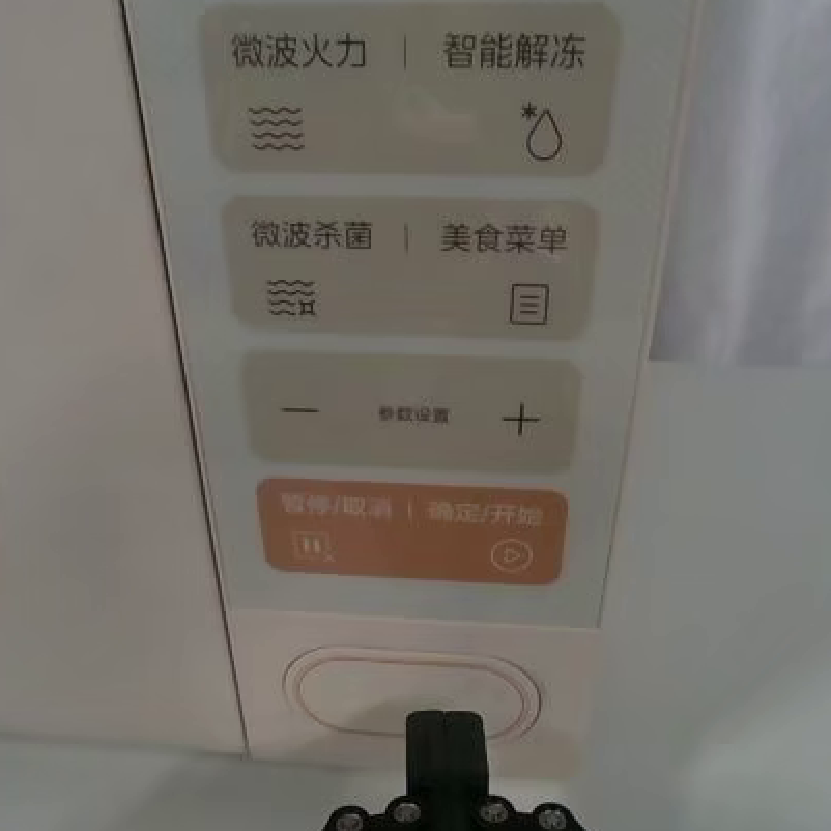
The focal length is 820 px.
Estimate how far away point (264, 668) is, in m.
0.184
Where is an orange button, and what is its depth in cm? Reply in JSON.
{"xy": [409, 531], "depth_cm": 15.8}
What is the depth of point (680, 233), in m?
0.466
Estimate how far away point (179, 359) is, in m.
0.144
